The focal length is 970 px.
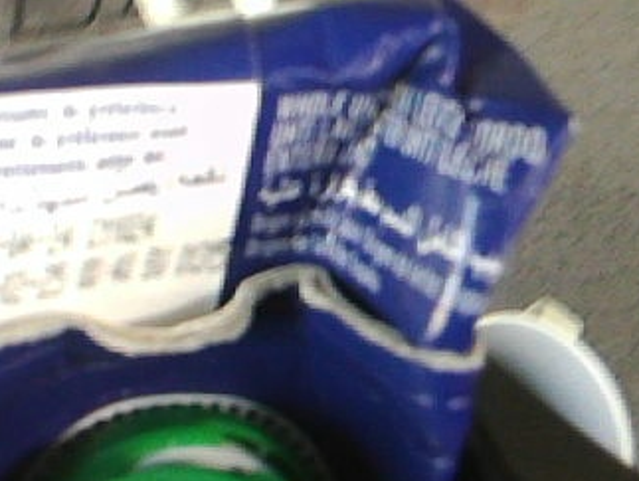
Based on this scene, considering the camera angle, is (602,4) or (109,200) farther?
(602,4)

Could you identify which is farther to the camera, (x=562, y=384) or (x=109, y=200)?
(x=562, y=384)

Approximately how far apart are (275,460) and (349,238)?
0.067 feet

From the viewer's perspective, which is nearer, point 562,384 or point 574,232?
point 562,384

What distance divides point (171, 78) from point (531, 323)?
0.36m

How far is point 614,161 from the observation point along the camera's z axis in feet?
2.02

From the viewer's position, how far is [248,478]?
0.266ft

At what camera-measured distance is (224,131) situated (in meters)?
0.07

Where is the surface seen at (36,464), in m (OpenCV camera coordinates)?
(-0.024, 0.019, 0.083)

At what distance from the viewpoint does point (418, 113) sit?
0.07 meters

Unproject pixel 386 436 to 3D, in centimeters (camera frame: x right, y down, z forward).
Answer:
(0.5, 1.6, 8.5)

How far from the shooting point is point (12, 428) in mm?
79

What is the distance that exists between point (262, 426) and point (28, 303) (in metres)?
0.03

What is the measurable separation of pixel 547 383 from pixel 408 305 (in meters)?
0.36

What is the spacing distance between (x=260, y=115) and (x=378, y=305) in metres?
0.02

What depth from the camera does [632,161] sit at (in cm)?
62.0

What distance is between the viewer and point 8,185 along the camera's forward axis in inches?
2.59

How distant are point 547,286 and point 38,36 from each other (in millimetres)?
307

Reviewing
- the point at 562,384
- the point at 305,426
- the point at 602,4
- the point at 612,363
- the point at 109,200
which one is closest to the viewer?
the point at 109,200

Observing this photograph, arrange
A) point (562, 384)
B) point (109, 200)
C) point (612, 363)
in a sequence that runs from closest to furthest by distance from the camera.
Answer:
point (109, 200) < point (562, 384) < point (612, 363)

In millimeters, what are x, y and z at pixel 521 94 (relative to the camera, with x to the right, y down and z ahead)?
(14, -11, 71)

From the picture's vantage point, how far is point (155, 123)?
68mm

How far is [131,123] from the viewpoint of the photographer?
0.07 m
